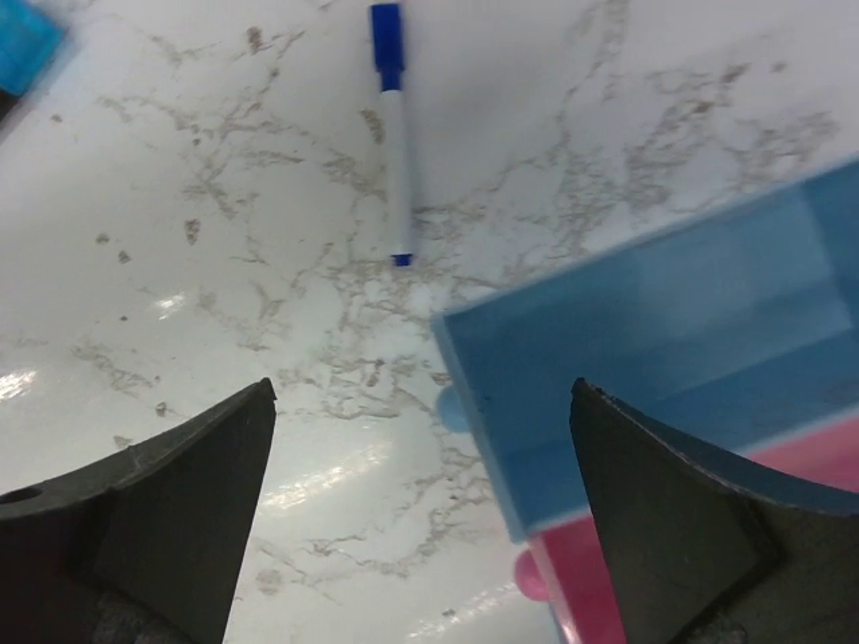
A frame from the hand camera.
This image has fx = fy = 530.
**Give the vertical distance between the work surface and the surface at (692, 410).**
15 millimetres

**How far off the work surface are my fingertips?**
85 millimetres

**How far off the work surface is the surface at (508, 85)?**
0 millimetres

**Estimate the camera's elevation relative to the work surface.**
231 millimetres

